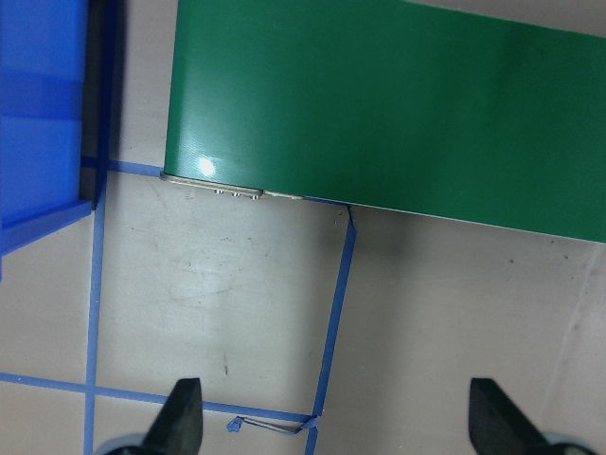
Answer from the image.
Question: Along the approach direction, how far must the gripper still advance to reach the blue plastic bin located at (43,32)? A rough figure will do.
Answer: 17 centimeters.

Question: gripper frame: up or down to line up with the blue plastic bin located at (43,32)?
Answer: Move the gripper up.

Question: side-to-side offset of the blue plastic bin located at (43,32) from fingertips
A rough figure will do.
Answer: I'd say 20 centimeters to the left.

